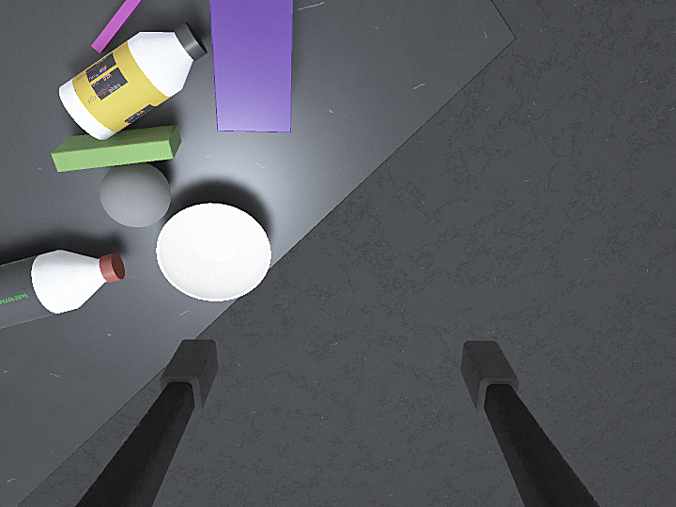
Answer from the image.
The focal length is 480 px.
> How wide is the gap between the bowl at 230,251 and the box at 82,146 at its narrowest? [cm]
6cm
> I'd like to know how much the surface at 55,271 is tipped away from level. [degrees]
52°
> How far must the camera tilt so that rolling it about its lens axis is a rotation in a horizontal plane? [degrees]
30°
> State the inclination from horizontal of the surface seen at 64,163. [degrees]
0°
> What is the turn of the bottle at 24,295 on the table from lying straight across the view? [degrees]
12°
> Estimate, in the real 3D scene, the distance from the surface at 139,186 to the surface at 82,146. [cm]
6cm
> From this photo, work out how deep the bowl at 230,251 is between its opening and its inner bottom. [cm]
3cm
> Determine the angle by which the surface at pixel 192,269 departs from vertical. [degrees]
48°
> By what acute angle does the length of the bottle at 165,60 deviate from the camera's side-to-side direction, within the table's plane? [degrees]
30°
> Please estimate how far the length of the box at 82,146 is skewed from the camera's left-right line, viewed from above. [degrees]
4°
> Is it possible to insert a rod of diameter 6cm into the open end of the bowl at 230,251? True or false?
true
